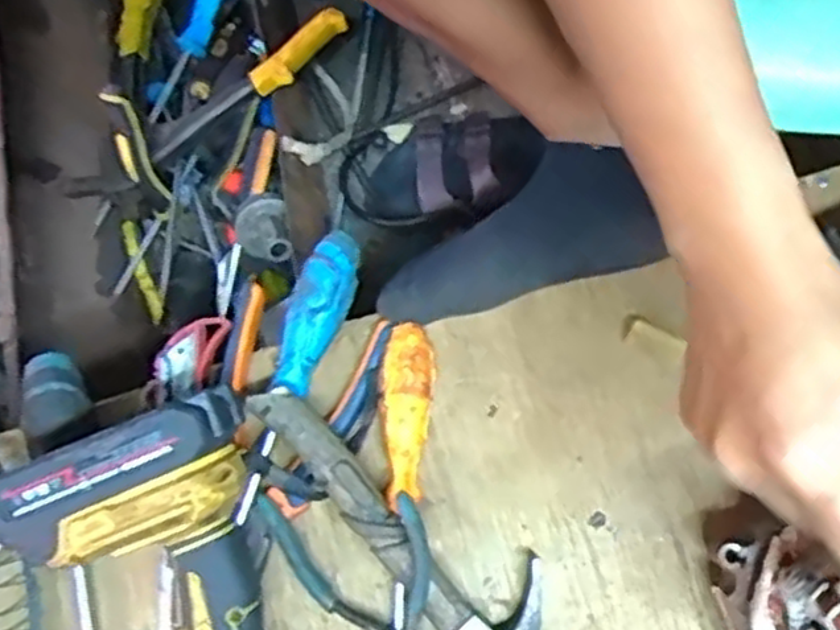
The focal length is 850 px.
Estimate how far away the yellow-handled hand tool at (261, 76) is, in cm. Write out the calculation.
Edges: (153, 161), (345, 15)
Real span across the view ≈ 21.9 cm
Apparent span = √((345 - 153)² + (161 - 15)²) = 241 px
Distance from the camera = focal length × real span / apparent span = 850 × 21.9 / 241 = 77.2 cm
